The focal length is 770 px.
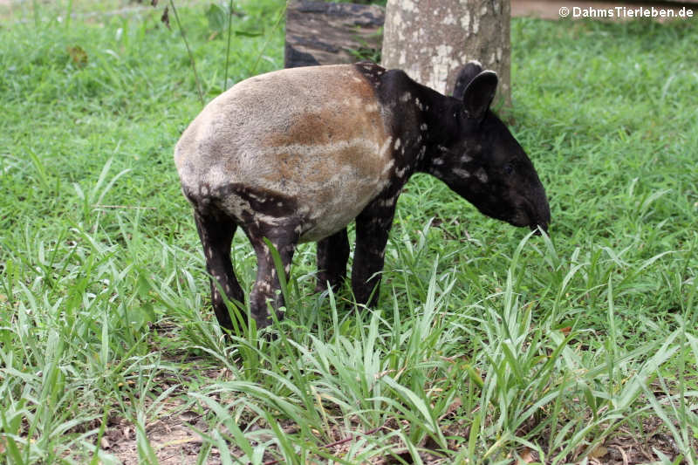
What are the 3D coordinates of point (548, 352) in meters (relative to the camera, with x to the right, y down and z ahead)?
(0.91, 0.55, 3.51)

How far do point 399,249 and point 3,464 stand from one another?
2.08 meters

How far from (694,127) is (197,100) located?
3974 millimetres

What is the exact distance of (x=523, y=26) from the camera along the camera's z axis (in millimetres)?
8570

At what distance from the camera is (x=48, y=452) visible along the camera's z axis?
2627mm

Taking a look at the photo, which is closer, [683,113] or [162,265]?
[162,265]

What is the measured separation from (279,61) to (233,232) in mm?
4020

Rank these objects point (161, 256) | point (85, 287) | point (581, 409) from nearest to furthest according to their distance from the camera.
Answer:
point (581, 409) → point (85, 287) → point (161, 256)

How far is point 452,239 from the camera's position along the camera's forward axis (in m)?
4.72

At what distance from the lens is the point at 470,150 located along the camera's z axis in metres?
3.74

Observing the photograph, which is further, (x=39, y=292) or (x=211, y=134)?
(x=39, y=292)

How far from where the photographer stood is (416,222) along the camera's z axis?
15.8ft

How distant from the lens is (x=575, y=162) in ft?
18.0

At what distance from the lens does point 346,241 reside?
3.82 m

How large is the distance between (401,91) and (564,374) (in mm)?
1383

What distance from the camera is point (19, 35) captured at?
7445mm

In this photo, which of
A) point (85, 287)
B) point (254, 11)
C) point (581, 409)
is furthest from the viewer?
point (254, 11)

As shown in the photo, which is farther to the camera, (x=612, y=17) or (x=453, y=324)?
(x=612, y=17)

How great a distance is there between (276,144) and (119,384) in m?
1.18

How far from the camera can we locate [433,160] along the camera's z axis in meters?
3.76

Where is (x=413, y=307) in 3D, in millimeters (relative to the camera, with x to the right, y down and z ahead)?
(284, 333, 3414)

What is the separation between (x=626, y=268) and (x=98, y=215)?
9.84ft

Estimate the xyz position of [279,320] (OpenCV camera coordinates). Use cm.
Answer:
(-29, 36, 317)
